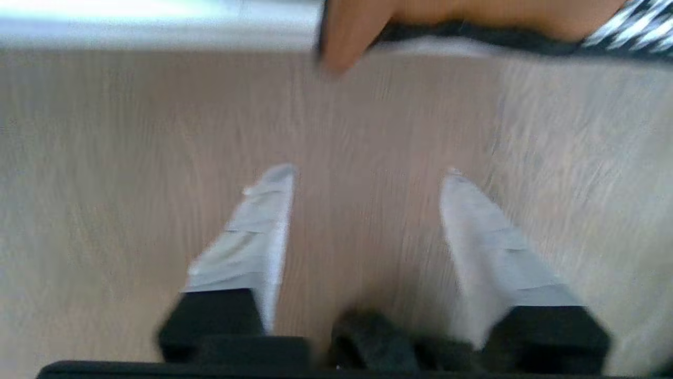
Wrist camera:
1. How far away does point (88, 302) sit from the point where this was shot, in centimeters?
About 32.2 centimeters from the camera.
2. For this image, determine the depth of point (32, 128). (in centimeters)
Somewhere near 26.0 centimeters.
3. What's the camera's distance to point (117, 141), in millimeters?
It's 289 millimeters away.
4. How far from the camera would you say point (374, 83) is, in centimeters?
I'd estimate 38.3 centimeters.
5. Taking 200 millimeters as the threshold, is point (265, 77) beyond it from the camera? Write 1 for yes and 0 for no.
1
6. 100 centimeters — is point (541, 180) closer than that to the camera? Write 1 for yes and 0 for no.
1
